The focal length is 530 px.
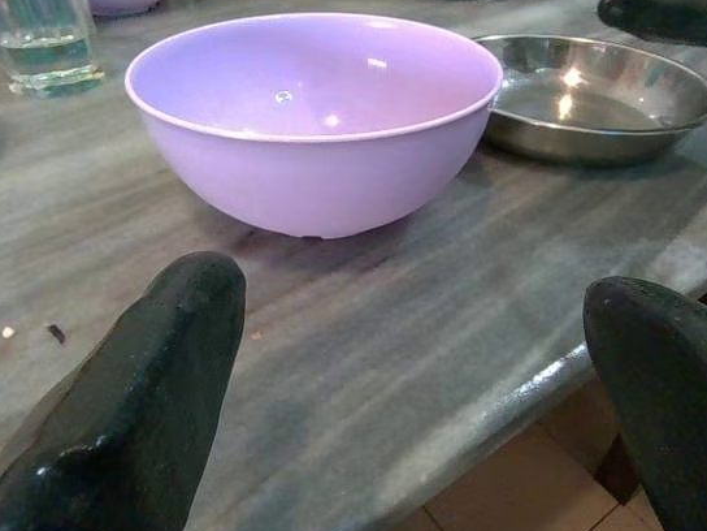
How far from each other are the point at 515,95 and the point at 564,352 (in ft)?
0.66

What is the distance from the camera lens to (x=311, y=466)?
0.14 metres

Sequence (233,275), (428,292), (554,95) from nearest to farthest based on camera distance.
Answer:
(233,275) → (428,292) → (554,95)

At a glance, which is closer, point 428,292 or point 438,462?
point 438,462

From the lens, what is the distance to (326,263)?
0.663 feet

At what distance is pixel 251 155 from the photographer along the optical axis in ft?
0.52

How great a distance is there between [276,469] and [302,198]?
8.3 centimetres

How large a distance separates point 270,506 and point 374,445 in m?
0.03

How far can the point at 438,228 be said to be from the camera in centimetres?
22.0

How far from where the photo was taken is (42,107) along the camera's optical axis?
0.32 metres

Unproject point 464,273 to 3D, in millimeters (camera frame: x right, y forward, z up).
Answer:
(42, 197, -3)

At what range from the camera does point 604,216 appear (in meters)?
0.23

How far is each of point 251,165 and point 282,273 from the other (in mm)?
48

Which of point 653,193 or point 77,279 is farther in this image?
point 653,193

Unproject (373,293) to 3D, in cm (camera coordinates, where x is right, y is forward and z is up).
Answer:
(0.8, 18.9, -1.0)

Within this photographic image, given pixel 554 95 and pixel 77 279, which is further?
pixel 554 95

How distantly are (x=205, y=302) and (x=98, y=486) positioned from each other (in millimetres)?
30

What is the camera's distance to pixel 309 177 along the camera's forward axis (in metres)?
0.16

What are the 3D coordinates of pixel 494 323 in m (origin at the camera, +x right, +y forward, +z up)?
(0.048, 0.177, -0.020)

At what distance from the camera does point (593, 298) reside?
3.78 inches

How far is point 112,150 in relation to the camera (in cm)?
27.9

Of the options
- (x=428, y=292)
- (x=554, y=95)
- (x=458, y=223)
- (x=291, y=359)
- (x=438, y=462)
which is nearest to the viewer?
(x=438, y=462)

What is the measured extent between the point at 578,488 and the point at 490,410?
86.7 centimetres
